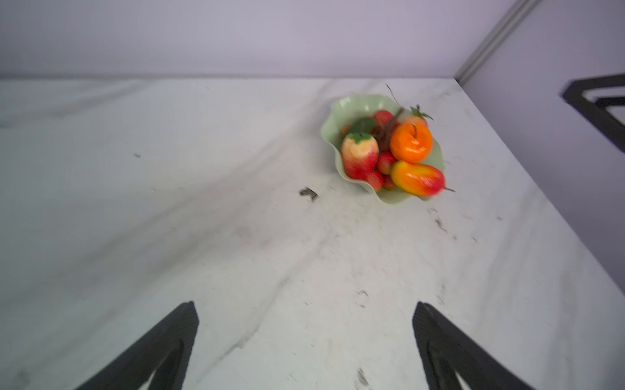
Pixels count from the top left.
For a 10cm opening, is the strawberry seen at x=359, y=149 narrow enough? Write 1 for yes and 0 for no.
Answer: 1
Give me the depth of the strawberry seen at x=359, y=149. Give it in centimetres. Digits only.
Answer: 33.0
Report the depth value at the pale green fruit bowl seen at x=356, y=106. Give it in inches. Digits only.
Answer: 16.9
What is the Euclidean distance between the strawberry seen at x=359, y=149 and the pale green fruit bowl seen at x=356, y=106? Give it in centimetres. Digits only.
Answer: 14.0
